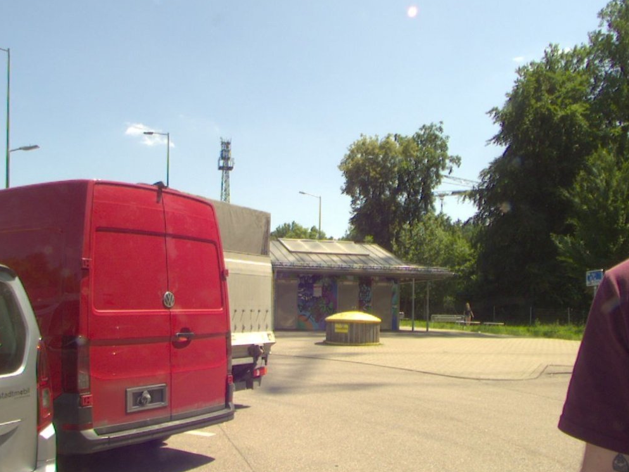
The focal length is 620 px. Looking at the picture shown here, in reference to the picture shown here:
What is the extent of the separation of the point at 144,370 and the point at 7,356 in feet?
5.26

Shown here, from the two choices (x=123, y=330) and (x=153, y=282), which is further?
(x=153, y=282)

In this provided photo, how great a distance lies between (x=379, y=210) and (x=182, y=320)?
6118 centimetres

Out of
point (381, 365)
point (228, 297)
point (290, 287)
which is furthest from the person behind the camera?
point (290, 287)

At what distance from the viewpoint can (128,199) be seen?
523 centimetres

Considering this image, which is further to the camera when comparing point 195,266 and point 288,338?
point 288,338

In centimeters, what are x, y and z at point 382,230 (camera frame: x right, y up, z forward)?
(721, 48, 6701)

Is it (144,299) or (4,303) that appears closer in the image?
(4,303)

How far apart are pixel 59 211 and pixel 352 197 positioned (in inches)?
2563

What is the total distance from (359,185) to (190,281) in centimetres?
5839

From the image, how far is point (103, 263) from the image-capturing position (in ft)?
16.2

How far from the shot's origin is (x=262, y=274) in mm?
9373

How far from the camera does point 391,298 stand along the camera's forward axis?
3067cm

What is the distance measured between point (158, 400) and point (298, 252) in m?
25.2

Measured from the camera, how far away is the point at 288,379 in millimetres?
12727

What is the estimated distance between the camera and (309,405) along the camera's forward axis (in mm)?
9387

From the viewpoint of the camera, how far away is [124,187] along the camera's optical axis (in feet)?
17.1

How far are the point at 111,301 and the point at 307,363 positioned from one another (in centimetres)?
1166

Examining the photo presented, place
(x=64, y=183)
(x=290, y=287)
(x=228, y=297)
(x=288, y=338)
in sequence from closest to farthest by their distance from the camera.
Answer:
(x=64, y=183) < (x=228, y=297) < (x=288, y=338) < (x=290, y=287)

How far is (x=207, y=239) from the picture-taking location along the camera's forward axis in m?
6.01

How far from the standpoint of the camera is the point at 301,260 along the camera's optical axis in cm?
2893

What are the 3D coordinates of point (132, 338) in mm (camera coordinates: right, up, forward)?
(-1513, -810, 5018)

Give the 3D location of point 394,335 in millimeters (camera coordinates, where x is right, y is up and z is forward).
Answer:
(3360, -4052, 26299)
